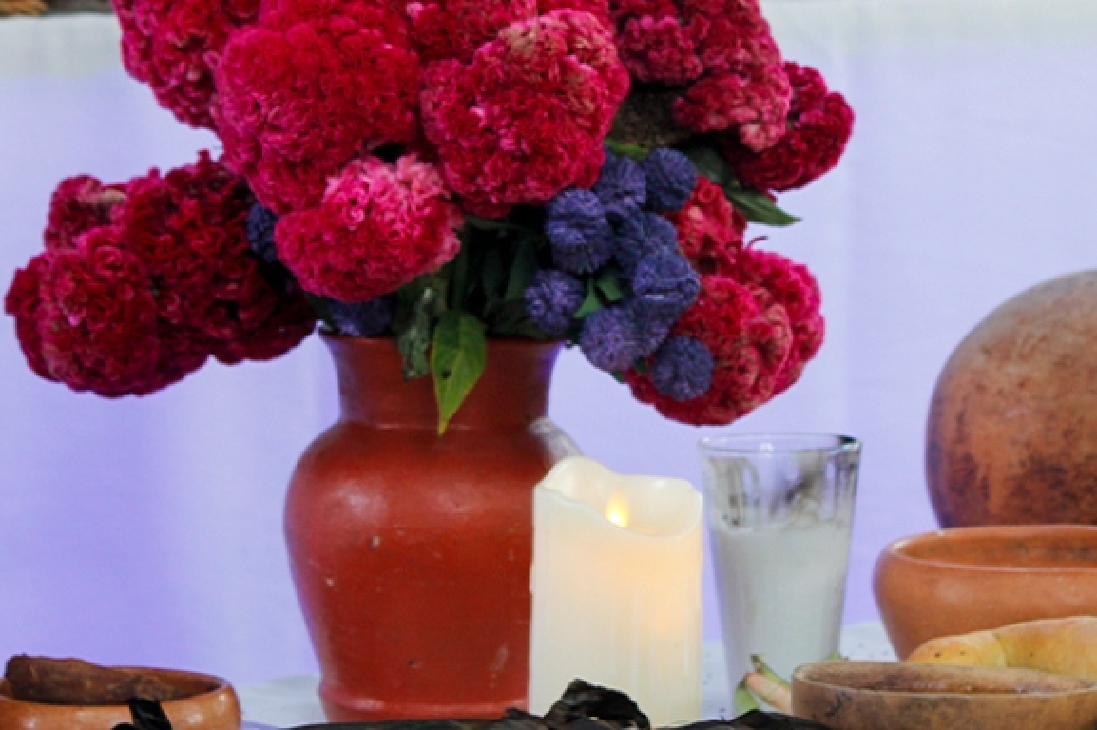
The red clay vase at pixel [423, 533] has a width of 0.11m.
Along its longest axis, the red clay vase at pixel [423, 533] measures 0.18m.
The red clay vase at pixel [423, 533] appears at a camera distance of 1.56m.
